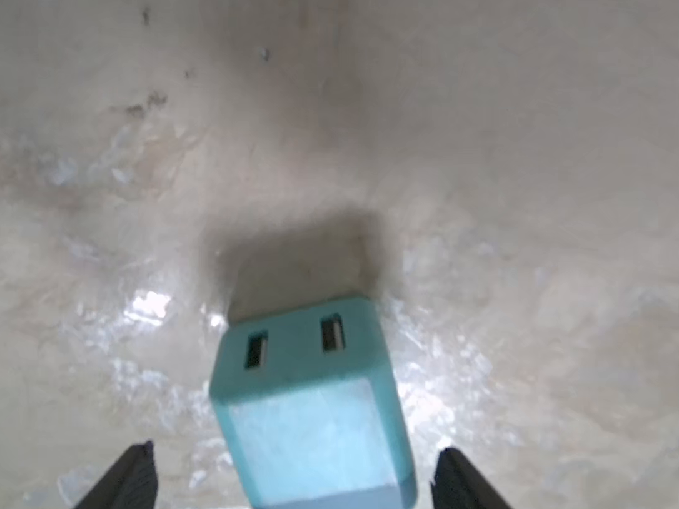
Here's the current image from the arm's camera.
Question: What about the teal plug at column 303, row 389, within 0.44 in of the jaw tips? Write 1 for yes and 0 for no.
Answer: 0

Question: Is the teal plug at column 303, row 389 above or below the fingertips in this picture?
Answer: above

